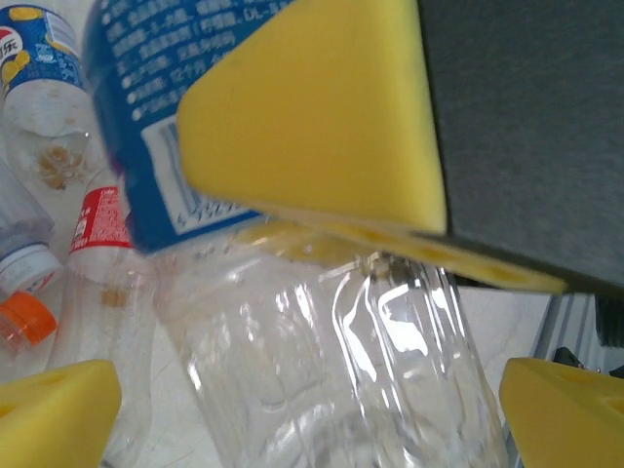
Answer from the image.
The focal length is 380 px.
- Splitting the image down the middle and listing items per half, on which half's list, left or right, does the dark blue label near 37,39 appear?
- Left.
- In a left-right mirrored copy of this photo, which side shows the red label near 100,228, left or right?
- Right.
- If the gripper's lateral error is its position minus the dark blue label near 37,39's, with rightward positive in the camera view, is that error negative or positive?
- Positive.
